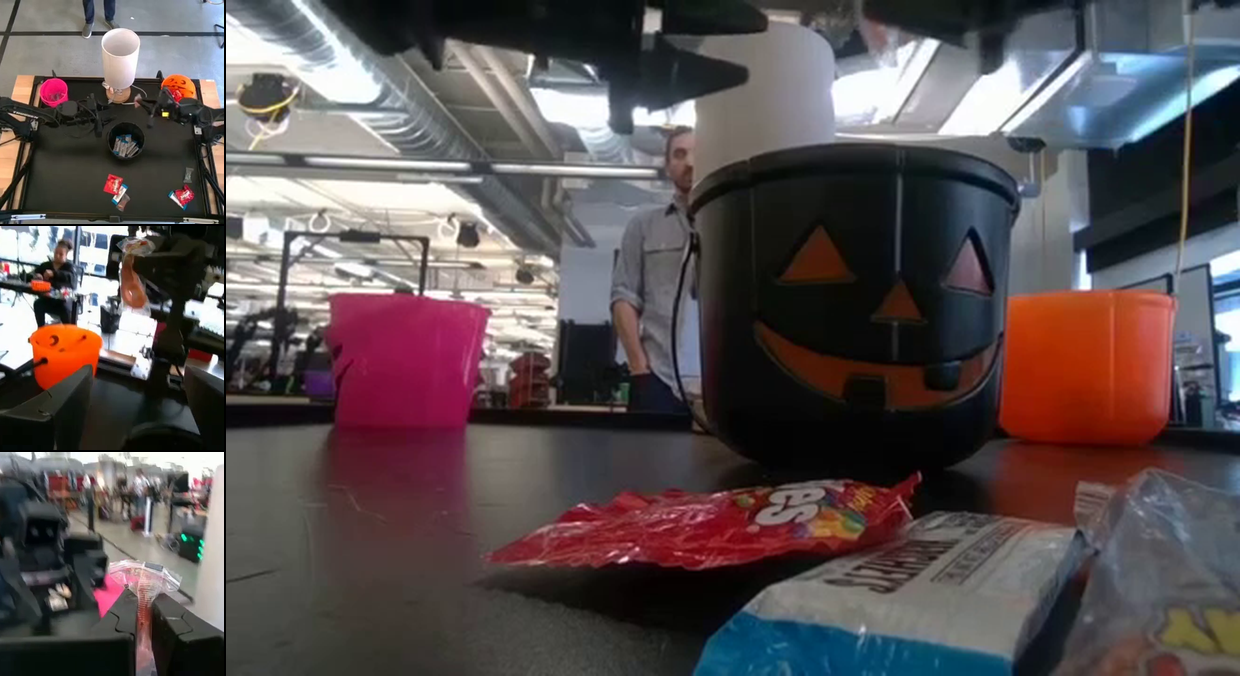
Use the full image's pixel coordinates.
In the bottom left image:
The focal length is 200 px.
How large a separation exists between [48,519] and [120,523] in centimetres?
564.1

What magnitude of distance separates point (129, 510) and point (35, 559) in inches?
214.22

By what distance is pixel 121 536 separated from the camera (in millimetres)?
4927

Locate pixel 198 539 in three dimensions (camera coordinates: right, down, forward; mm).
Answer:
(1433, -399, 3291)

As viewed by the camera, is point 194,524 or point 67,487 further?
point 67,487

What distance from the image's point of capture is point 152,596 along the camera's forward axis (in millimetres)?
90

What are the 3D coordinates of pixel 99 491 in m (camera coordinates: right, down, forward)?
(-0.334, -1.931, 5.365)

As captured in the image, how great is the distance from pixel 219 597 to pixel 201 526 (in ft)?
12.45

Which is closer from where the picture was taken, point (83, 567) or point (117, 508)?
point (83, 567)

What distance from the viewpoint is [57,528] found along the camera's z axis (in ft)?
0.84

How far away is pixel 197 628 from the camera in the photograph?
6.2 cm

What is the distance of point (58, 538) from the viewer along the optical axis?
262mm

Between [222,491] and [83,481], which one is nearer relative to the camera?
[222,491]

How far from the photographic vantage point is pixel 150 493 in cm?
494.9

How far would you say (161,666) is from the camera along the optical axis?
0.252 feet

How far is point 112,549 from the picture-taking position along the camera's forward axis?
13.068ft

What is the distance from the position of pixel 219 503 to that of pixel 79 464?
5397 millimetres

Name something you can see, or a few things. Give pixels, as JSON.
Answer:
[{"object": "red-and-clear candy wrapper", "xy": [142, 586]}]
